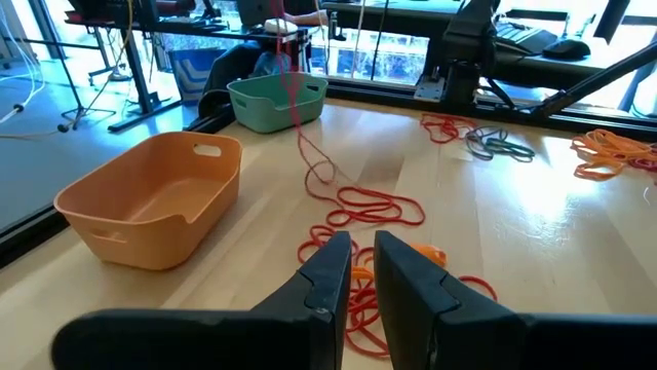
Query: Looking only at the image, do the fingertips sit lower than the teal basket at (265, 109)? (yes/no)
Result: yes
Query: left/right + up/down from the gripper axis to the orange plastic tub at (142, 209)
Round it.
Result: left 0.20 m, down 0.08 m
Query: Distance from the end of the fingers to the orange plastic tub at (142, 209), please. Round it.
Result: approximately 0.30 m
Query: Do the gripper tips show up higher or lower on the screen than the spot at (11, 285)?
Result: higher
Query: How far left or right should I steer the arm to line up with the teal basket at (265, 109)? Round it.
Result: left 0.11 m
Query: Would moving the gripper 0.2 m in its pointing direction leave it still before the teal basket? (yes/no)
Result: yes
